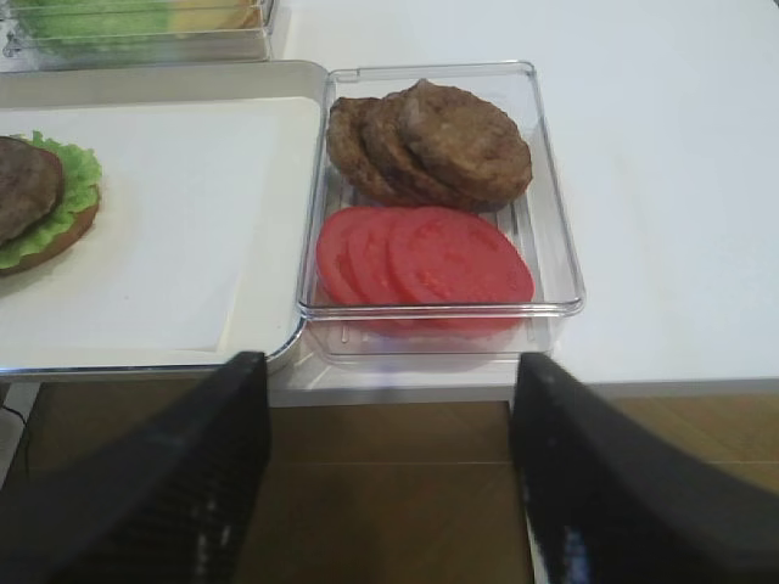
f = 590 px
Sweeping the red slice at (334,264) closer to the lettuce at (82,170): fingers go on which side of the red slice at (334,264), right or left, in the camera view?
right
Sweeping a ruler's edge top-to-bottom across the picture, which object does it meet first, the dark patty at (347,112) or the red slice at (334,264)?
the dark patty
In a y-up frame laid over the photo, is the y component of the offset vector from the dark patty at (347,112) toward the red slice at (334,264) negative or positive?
negative
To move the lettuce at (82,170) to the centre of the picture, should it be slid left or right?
right
